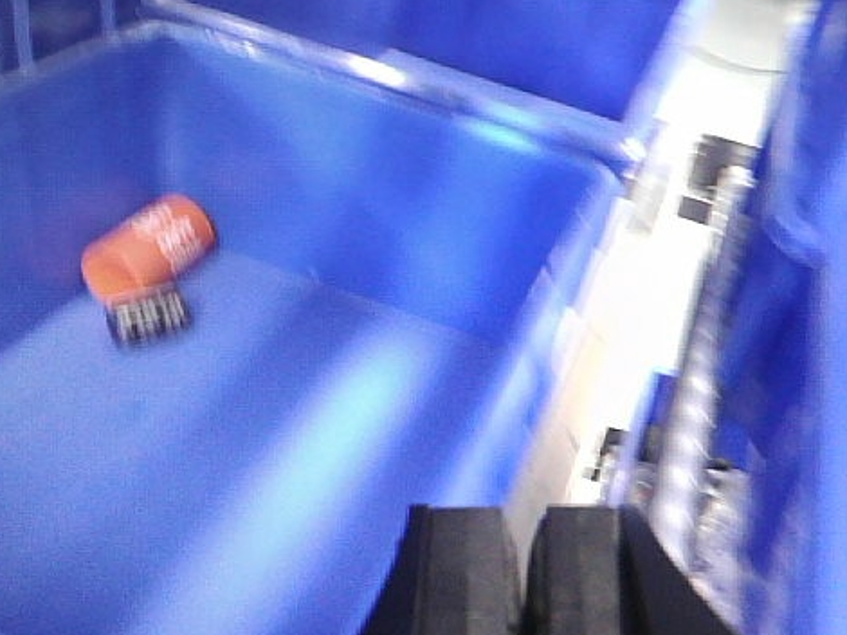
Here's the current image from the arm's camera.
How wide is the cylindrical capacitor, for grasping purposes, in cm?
4.5 cm
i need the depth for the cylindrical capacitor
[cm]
57.8 cm
